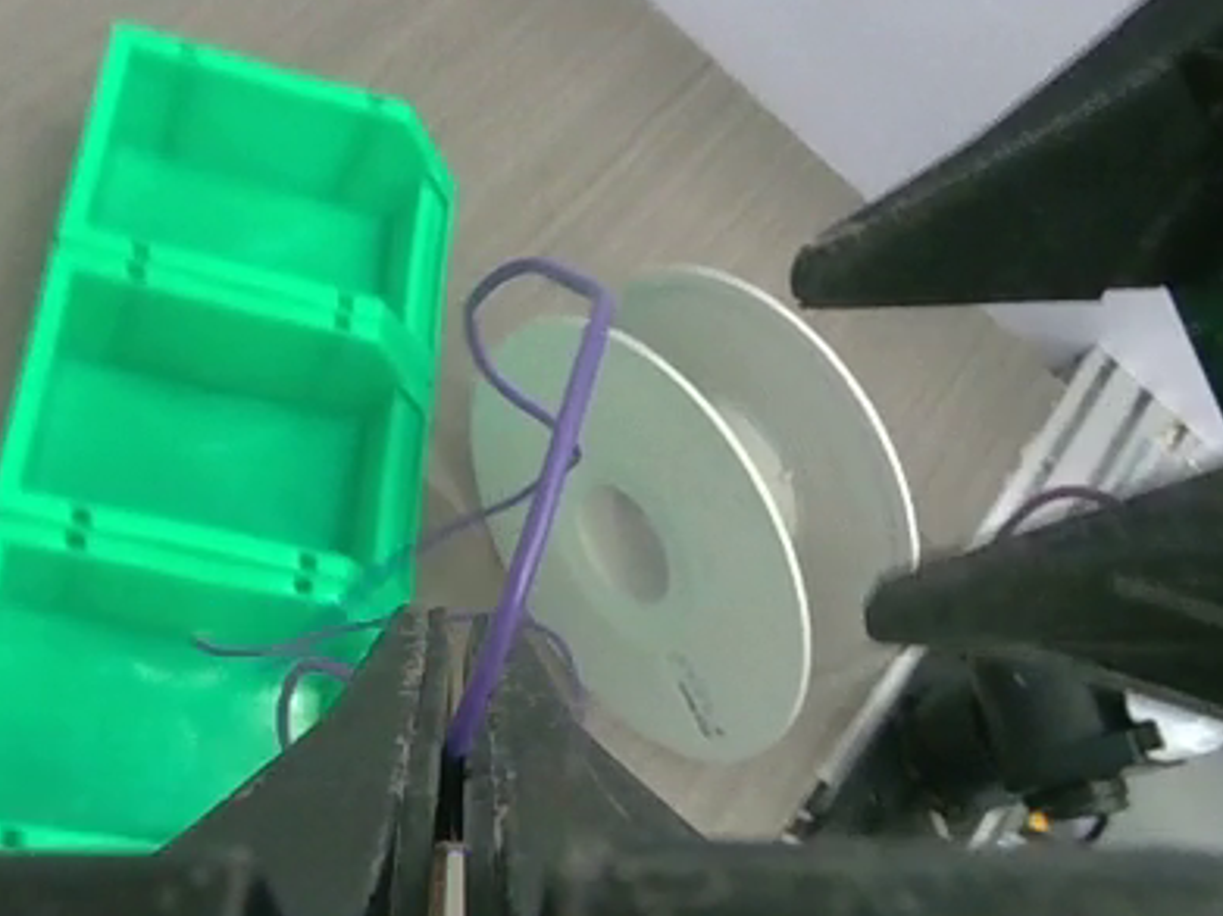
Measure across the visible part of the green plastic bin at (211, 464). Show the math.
True size: about 17.9 cm
Edges: (7, 427), (415, 535)
Size in pixels = sqrt((415 - 7)^2 + (535 - 427)^2) = 422 px
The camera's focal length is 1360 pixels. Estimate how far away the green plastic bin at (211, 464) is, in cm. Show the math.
Depth = focal length * true size / size in pixels = 1360 * 17.9 / 422 = 57.7 cm
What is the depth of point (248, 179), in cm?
68.9
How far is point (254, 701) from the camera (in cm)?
58.8
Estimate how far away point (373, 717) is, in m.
0.106
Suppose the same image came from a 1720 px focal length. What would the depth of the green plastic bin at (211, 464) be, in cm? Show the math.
Depth = focal length * true size / size in pixels = 1720 * 17.9 / 422 = 73.0 cm
